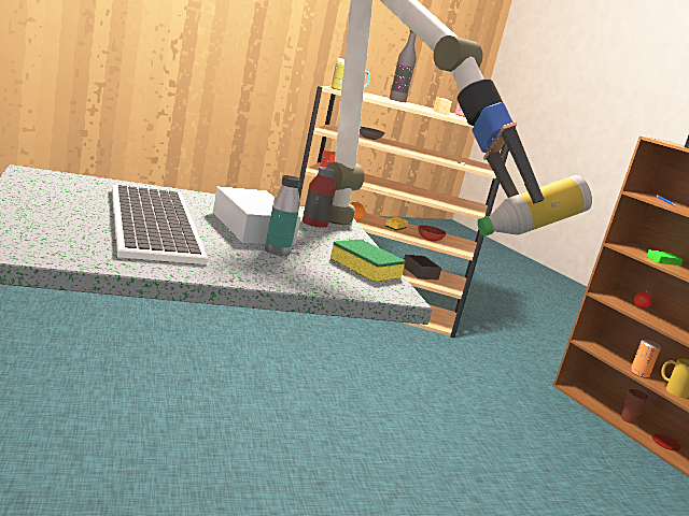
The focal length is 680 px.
How far away from the viewer does the bottle @ <283, 217> sit? around 1.14 m
Depth estimate for the surface at <387, 327>, please. around 2.88 m
So how far away from us is the keyboard @ <155, 226> in this picture? around 1.11 m
Which is farther from the spot the photo was taken from, the surface at <249, 209> or the surface at <96, 475>? the surface at <96, 475>
I need to know which of the box @ <247, 213> and the surface at <308, 220> is farther from the camera. the surface at <308, 220>
Depth check: which is nearer the camera, the surface at <447, 295> or the surface at <444, 54>? the surface at <444, 54>
what depth is the surface at <340, 223> at around 1.43 m
